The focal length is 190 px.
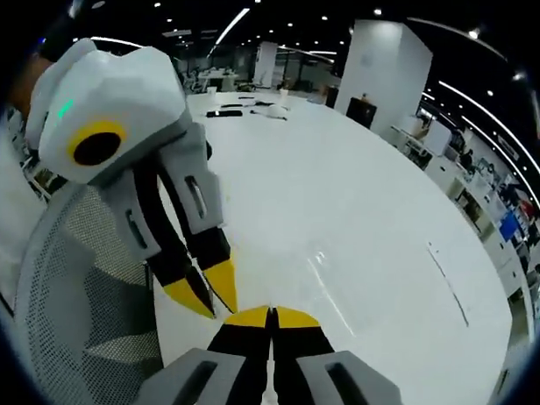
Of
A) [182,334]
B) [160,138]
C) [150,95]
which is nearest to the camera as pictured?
[150,95]

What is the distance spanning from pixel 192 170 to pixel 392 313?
1.111 ft

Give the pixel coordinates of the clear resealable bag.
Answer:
(325,273)

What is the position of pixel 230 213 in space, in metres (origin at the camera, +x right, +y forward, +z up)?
(-0.070, 0.329, -0.019)

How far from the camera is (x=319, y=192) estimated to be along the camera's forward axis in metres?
0.423

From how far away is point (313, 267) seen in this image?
0.270 m

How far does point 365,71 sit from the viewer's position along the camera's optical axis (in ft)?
6.173

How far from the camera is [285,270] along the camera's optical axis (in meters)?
0.260

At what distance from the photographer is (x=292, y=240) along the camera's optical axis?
30.4 cm

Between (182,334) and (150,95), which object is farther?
(182,334)

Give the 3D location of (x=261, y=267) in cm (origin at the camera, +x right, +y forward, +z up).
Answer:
(-1.2, 25.7, -9.5)

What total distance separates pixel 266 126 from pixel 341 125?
556 mm

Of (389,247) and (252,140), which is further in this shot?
(252,140)

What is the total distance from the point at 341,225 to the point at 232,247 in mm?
216

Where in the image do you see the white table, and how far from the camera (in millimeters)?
(357,185), 482 millimeters

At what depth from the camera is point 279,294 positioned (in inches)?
9.06

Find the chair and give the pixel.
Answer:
(85, 281)

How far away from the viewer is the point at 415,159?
2741 mm

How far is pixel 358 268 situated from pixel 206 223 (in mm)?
275

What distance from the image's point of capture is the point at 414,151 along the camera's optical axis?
272.0 centimetres
